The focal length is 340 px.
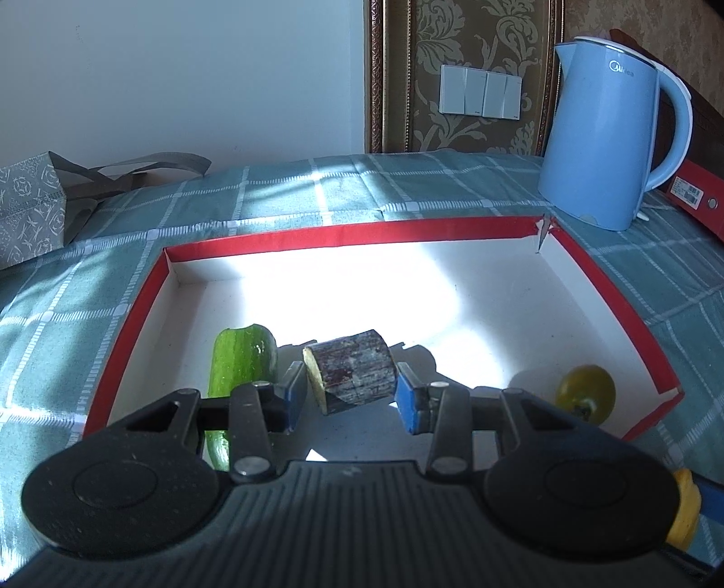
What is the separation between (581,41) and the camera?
0.790 feet

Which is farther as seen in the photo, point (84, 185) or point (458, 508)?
point (84, 185)

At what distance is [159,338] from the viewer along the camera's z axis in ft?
0.637

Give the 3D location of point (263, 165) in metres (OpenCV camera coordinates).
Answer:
(-0.121, -0.168, 0.434)

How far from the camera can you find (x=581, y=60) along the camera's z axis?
25.4 cm

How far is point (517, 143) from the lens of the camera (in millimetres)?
572

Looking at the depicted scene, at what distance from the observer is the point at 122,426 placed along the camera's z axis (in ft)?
0.215

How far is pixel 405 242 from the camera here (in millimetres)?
250

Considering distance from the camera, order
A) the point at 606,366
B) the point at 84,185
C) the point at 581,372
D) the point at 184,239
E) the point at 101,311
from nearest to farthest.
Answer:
the point at 581,372 < the point at 606,366 < the point at 101,311 < the point at 184,239 < the point at 84,185

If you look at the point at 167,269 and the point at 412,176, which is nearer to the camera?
the point at 167,269

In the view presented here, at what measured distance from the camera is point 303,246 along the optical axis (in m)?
0.242

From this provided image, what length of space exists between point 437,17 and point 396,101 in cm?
17.2

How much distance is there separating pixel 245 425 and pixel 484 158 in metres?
0.503

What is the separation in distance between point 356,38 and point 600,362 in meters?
0.535

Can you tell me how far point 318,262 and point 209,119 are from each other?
423 millimetres

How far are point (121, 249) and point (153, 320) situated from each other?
0.153 metres

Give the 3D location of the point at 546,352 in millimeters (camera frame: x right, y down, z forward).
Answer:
(124, 42, 186)

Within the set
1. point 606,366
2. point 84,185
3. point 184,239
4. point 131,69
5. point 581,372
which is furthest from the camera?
point 131,69

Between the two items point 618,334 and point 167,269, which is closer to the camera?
point 618,334

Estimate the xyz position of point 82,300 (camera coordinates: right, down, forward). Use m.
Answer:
(-0.239, 0.012, 0.228)

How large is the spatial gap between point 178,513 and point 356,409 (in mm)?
126

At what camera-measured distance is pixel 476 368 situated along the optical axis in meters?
0.181

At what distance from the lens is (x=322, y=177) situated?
0.401 meters
